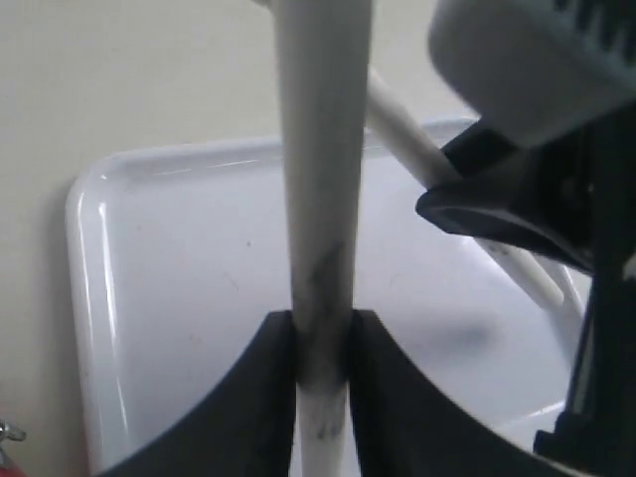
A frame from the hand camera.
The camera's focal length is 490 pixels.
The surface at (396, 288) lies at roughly 25.5 centimeters from the camera.
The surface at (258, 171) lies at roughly 26.3 centimeters from the camera.
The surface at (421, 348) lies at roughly 24.7 centimeters from the camera.
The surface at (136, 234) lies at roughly 23.3 centimeters from the camera.
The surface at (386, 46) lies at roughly 32.1 centimeters from the camera.
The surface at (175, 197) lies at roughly 24.6 centimeters from the camera.
